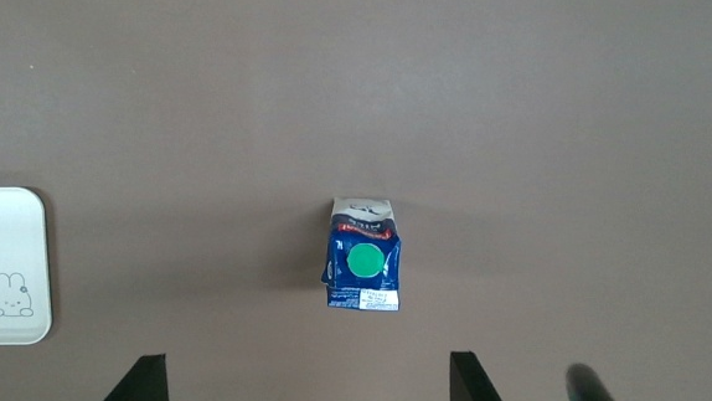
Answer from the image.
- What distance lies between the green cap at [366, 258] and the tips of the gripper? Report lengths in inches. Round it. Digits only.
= 11
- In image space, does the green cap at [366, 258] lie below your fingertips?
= no
